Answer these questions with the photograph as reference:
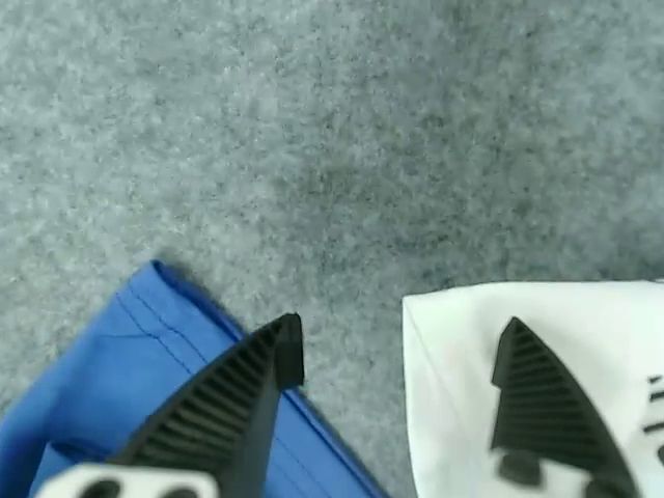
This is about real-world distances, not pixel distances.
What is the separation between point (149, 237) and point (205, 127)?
1.57 inches

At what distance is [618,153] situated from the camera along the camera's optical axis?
14.0 cm

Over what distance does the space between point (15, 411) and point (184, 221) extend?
8.1 cm

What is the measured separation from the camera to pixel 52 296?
157mm

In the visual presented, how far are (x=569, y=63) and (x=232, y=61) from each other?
10.2 cm

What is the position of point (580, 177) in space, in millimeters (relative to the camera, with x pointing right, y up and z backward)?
(75, 22, -142)

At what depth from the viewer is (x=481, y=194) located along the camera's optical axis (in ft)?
0.474

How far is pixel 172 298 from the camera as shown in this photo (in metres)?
0.145

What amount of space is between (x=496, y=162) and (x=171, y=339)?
115mm

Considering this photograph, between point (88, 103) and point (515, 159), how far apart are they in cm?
13.6

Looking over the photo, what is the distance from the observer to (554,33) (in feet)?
0.457

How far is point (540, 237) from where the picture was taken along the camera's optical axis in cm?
14.4

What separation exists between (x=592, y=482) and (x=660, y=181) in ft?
0.347

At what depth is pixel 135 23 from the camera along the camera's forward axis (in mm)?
148

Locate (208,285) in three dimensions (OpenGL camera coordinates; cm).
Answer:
(-4.0, -1.2, -15.3)

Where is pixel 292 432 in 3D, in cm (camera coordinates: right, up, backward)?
(-1.2, -5.8, -15.0)

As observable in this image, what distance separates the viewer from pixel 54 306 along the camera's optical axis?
0.158 m

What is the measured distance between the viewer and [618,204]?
5.57 inches
